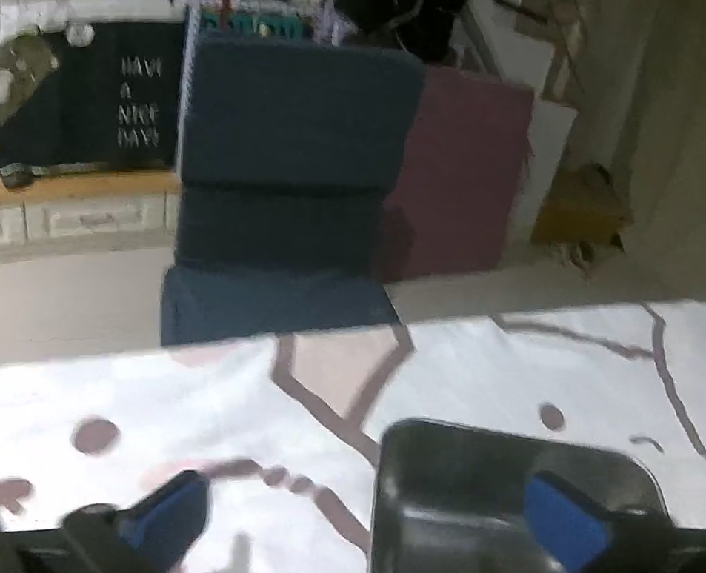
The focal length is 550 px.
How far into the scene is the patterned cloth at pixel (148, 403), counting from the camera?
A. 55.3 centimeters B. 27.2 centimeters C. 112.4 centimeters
B. 27.2 centimeters
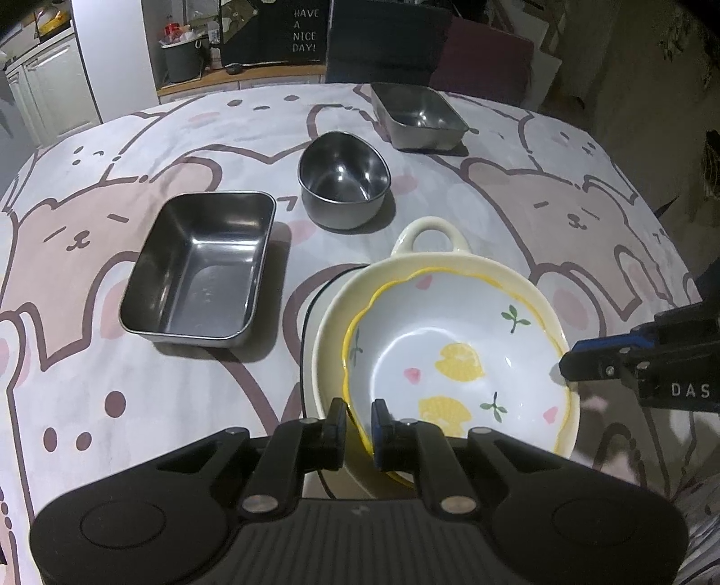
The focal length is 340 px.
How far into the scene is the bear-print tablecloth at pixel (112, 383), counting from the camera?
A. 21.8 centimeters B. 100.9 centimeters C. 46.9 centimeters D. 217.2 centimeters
A. 21.8 centimeters
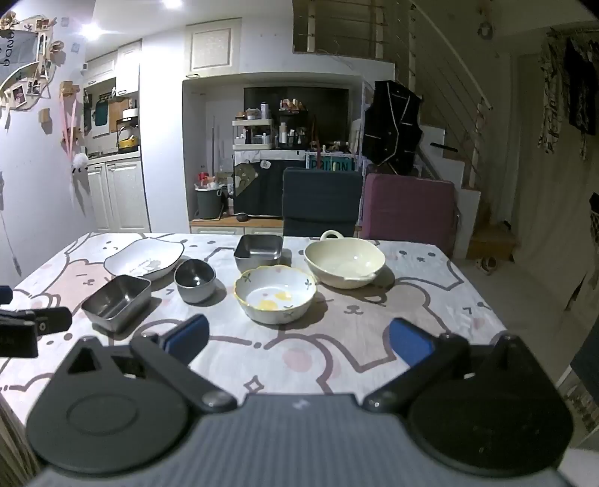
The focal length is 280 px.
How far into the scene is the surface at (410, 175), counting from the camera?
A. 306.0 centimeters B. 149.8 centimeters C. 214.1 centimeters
C. 214.1 centimeters
